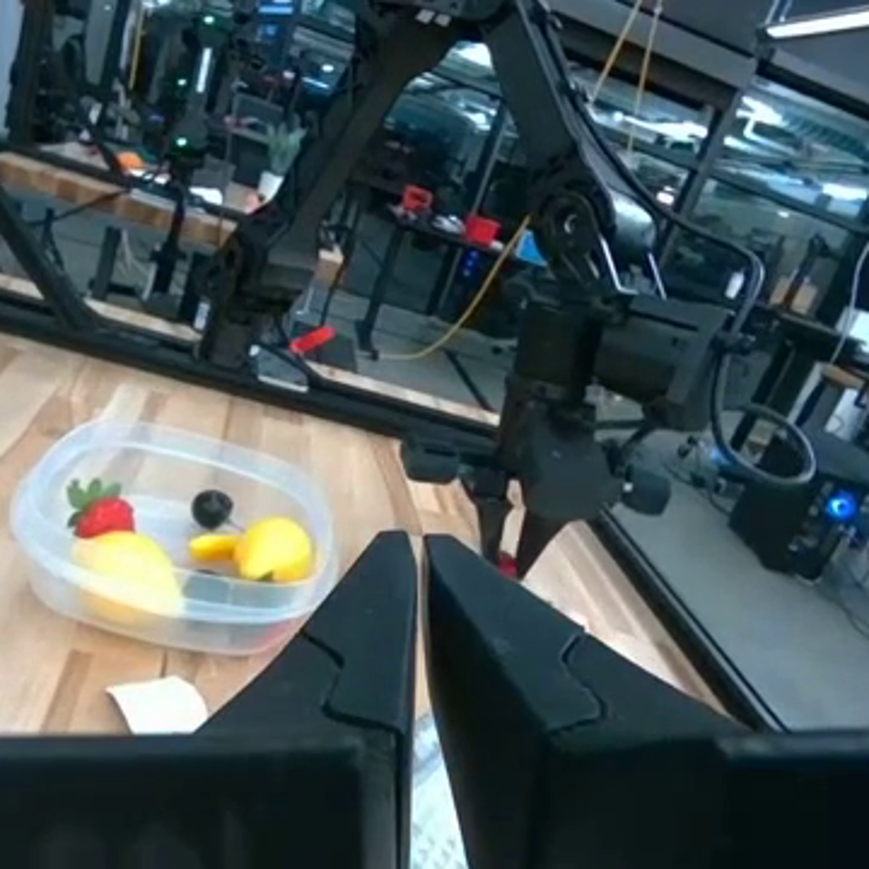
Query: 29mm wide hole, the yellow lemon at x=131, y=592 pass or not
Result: no
